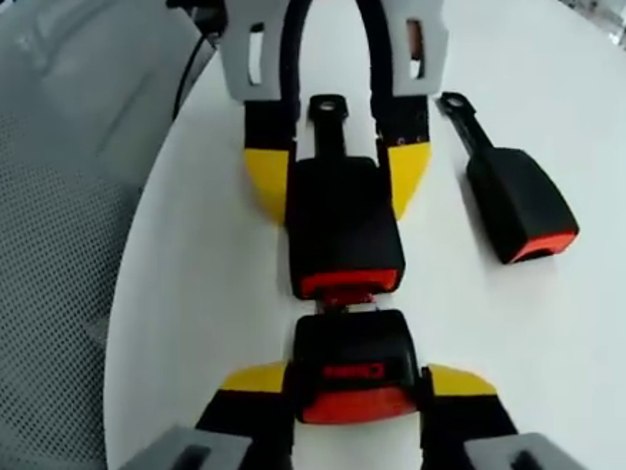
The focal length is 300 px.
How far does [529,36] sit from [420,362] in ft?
1.749

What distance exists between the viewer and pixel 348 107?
0.213 meters

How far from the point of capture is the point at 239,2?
0.305 ft

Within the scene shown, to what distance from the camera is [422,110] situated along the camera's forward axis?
4.65 inches

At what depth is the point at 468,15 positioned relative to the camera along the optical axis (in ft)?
1.132

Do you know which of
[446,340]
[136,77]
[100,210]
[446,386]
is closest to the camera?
[446,386]

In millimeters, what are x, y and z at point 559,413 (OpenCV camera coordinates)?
(127, 97, 98)

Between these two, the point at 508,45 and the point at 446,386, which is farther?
the point at 508,45

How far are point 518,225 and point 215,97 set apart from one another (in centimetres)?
24.5

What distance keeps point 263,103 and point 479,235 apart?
0.440ft

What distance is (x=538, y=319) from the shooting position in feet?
0.415

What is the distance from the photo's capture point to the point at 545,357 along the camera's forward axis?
116mm

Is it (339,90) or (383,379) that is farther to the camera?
(339,90)

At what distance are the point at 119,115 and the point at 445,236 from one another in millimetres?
261

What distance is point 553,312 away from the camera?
0.127 meters

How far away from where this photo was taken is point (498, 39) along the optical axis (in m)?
0.299

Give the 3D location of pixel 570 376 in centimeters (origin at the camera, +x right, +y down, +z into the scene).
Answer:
(13.9, 8.0, 10.7)

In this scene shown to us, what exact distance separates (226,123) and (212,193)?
6.8 cm

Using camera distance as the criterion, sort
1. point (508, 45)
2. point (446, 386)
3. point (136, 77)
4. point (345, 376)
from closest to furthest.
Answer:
1. point (446, 386)
2. point (345, 376)
3. point (136, 77)
4. point (508, 45)

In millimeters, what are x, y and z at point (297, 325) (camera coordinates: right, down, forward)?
(-7, 38, 124)

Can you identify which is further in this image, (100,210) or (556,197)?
(100,210)

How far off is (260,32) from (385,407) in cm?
16.3

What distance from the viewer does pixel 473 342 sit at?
126 millimetres
